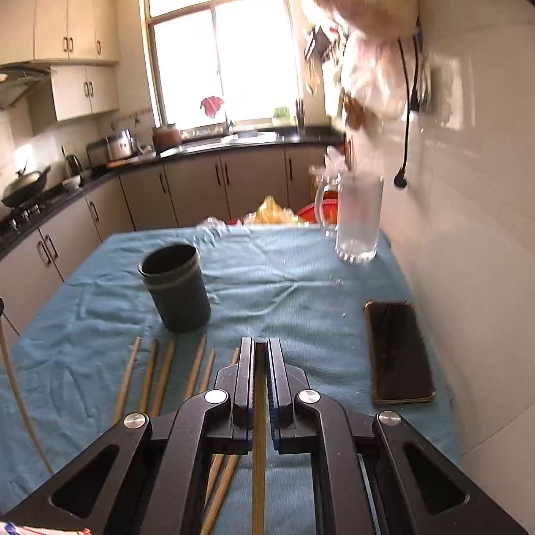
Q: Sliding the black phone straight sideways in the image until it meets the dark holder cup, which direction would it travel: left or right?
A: Left
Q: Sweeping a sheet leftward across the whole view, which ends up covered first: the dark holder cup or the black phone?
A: The black phone
